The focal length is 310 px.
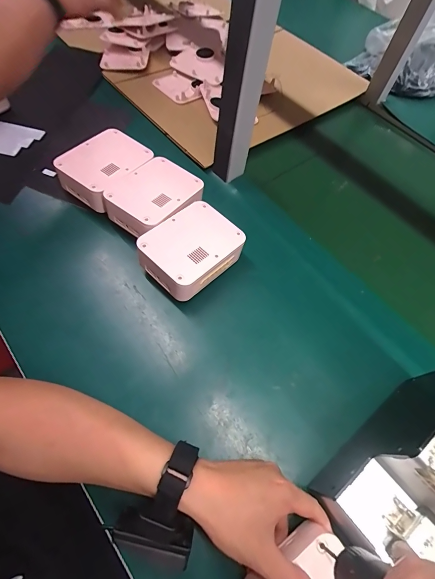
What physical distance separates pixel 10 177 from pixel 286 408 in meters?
0.564

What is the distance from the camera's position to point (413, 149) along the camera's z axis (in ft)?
2.367

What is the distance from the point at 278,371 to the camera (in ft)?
1.322

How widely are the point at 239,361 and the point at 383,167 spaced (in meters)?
0.625

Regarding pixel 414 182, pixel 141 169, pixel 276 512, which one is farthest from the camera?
pixel 414 182

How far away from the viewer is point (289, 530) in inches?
12.36

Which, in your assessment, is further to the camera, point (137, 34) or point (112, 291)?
point (137, 34)

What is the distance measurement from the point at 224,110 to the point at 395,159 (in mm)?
498

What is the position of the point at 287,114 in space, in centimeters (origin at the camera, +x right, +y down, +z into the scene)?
(14.8, -37.5, 67.1)

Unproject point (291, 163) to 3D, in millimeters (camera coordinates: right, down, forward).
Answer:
(140, -241, 601)

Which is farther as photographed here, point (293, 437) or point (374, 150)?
point (374, 150)

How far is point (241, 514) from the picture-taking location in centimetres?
26.5

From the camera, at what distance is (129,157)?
0.480m

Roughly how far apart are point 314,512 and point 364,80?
2.911 feet

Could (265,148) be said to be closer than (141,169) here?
No

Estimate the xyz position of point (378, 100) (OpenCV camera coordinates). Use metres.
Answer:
(0.358, -0.422, 0.701)

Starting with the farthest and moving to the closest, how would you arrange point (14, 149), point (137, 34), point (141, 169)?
point (137, 34) → point (14, 149) → point (141, 169)

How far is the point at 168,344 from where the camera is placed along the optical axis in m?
0.412

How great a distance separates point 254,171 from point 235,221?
0.369 feet

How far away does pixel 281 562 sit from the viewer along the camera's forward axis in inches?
9.99

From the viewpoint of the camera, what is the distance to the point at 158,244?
414 millimetres

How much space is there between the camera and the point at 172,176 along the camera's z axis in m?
0.470

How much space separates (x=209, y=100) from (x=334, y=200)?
1.040 ft
